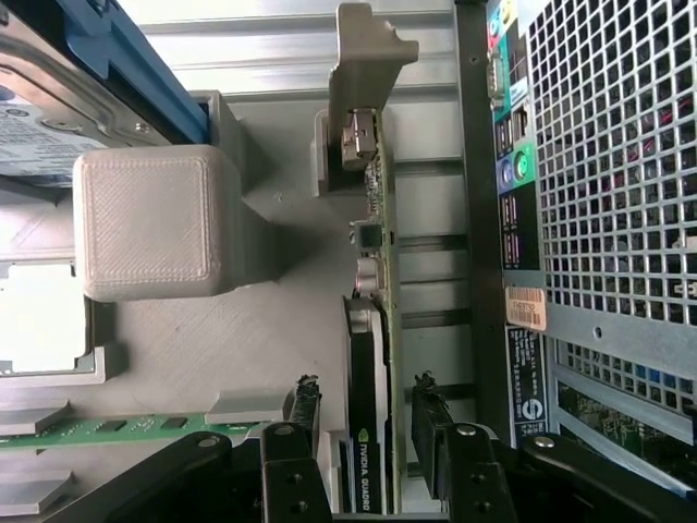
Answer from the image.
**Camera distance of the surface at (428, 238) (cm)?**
It's 22.7 cm away.

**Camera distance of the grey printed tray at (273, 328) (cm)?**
It's 21.9 cm away.

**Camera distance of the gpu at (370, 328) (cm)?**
It's 14.5 cm away.

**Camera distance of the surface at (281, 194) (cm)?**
It's 22.0 cm away.

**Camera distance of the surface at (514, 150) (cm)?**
It's 19.0 cm away.

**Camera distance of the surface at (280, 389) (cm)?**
It's 21.8 cm away.

